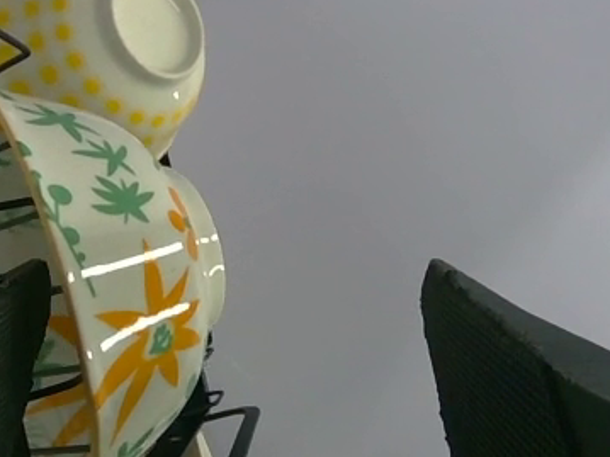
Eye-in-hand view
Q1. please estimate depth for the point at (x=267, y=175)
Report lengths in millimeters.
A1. The camera is 976 mm from the point at (x=267, y=175).

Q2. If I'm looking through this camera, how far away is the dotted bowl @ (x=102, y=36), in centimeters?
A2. Roughly 26.4 cm.

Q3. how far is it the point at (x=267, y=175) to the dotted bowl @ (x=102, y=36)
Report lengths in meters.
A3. My estimate is 0.712 m.

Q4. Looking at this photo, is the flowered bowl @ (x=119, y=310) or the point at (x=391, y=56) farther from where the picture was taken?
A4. I'd go with the point at (x=391, y=56).

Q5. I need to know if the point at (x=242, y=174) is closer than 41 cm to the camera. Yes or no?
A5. no

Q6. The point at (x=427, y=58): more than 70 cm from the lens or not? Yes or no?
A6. yes

